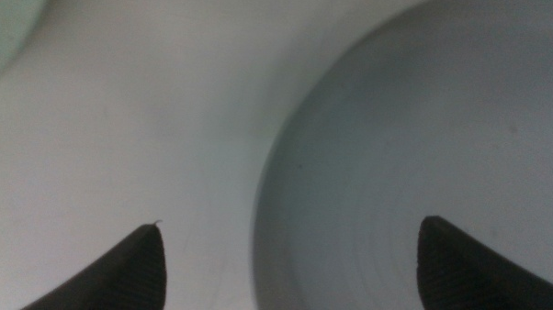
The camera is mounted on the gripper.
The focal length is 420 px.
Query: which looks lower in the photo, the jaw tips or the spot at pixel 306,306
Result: the spot at pixel 306,306
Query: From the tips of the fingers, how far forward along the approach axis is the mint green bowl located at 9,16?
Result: 0.053 meters
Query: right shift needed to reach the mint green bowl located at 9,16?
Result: nope
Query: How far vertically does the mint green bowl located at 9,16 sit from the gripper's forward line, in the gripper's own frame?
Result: up by 0.062 meters
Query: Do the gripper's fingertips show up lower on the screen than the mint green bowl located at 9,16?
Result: yep
